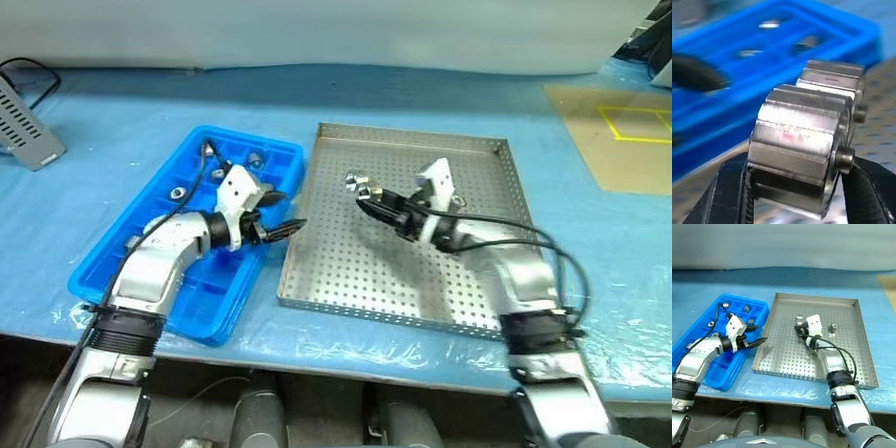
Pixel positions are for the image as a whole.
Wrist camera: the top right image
How far away from the viewer does the shiny metal roller at [799, 140] sit? Reply in plain English.
It's roughly 83mm from the lens.
depth of the point at [825, 174]
Reply in plain English.
The depth is 81mm.
Tell me the distance from the camera to the point at [891, 78]. Reply in plain English.
The camera is 272mm from the point at [891, 78].
Checking: how far is the shiny metal roller at [799, 140] from the point at [863, 167]? Reply in plain English.
Roughly 19mm.
What distance is the point at [863, 167] from the camera at? Reply in plain English.
Estimated at 85mm.
Please report the distance between the lens and the point at [787, 109]. Reply in plain English.
Maybe 89mm.
For this image, determine the depth of the point at [816, 123]. Reply in plain English.
The depth is 84mm.
